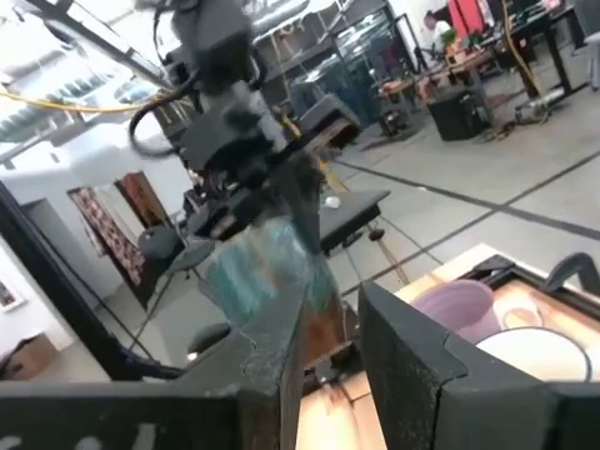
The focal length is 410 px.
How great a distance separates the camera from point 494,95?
4.777m

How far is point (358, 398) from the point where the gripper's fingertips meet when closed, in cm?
66.3

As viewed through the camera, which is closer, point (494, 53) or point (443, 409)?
point (443, 409)

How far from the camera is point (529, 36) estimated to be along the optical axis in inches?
150.59

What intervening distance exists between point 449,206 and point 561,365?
326.4 cm

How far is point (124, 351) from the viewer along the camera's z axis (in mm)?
702

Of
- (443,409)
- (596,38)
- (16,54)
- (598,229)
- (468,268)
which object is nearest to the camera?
(443,409)

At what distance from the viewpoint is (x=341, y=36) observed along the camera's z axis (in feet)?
17.566

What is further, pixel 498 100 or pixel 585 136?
pixel 498 100

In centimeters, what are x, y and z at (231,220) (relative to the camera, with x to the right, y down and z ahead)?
(-6.5, -0.4, 38.3)

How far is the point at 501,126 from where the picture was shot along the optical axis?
4.345m

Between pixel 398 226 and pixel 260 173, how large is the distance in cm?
326.4

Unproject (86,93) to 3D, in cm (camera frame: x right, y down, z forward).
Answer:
(-237.1, -146.6, 445.1)

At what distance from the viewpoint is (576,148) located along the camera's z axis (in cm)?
310.6

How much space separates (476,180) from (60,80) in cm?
418.1

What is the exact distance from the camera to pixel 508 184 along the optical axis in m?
3.165

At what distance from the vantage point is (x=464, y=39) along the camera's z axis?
449.9 cm

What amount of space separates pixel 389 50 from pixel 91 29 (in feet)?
13.192

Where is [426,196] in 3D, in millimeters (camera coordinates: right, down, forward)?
(1186, -262, 3787)

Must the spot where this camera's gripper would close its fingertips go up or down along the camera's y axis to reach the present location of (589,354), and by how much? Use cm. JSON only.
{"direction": "down", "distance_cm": 6.7}

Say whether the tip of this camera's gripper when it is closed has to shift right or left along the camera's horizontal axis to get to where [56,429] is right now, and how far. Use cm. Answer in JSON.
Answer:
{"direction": "left", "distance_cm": 3.1}

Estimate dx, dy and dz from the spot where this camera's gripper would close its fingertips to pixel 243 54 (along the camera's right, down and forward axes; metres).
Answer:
(-0.057, -0.163, 0.230)

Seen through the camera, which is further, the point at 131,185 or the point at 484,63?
the point at 131,185

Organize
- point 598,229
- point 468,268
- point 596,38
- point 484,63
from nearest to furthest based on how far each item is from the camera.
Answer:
point 468,268 < point 598,229 < point 596,38 < point 484,63

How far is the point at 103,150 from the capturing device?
5.148 meters

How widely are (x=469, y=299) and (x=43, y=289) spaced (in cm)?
64.4

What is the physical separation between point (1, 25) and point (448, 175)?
4.233m
